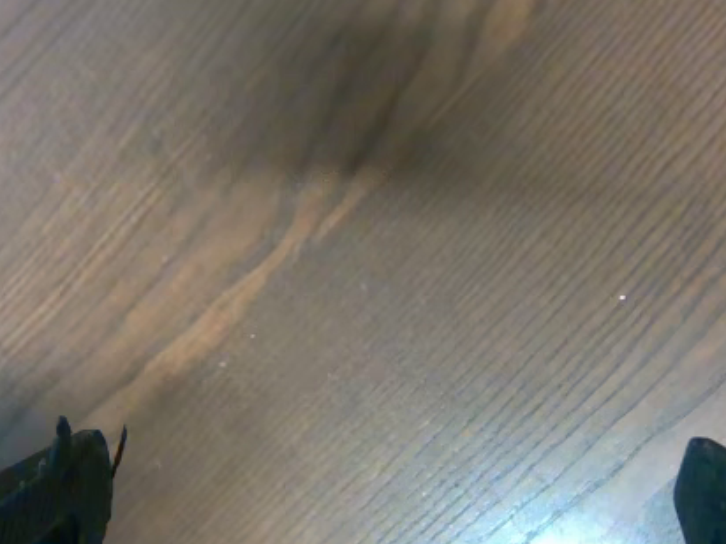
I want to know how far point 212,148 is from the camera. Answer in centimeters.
About 29.6 cm

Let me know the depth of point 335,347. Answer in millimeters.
About 272 mm

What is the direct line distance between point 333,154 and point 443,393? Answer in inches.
About 4.9 in

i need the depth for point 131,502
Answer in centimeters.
About 29.6 cm

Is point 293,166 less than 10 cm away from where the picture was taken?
No

